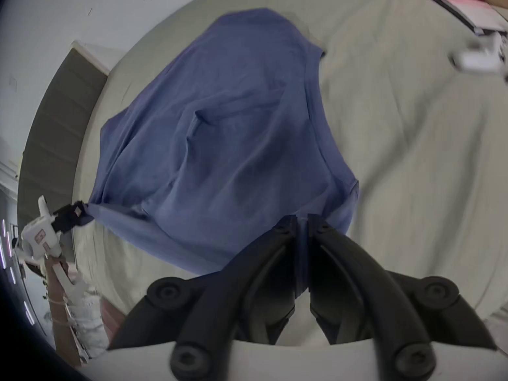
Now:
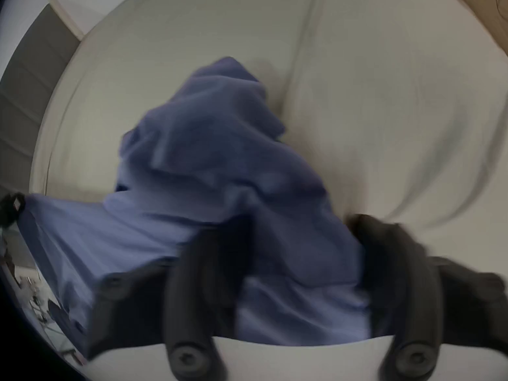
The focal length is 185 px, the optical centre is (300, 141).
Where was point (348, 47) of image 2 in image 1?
[273, 9]
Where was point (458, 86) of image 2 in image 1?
[329, 2]
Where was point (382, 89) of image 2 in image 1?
[285, 16]
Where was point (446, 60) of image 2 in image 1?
out of view
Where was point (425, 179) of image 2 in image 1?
[303, 31]
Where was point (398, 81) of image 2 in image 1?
[293, 11]
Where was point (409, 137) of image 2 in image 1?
[295, 23]
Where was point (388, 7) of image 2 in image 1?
out of view
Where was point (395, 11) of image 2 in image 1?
out of view
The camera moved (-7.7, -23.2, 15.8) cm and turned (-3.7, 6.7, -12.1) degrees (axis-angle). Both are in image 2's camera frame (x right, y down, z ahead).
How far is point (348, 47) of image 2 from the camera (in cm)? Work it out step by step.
Match in image 1: (273, 9)
Lens distortion: too large to triangulate
Estimated depth: about 15.2 cm
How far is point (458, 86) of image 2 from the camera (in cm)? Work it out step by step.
Match in image 1: (329, 2)
Lens distortion: too large to triangulate
Estimated depth: about 13.7 cm
